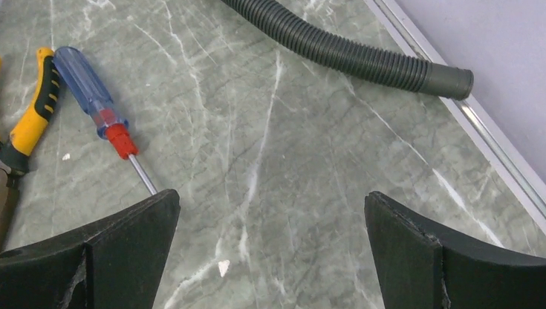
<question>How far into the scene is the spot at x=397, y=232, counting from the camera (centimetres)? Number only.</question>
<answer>10.5</answer>
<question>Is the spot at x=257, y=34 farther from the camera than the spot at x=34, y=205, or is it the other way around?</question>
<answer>spot at x=257, y=34</answer>
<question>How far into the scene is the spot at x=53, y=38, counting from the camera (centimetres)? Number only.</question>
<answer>26.5</answer>
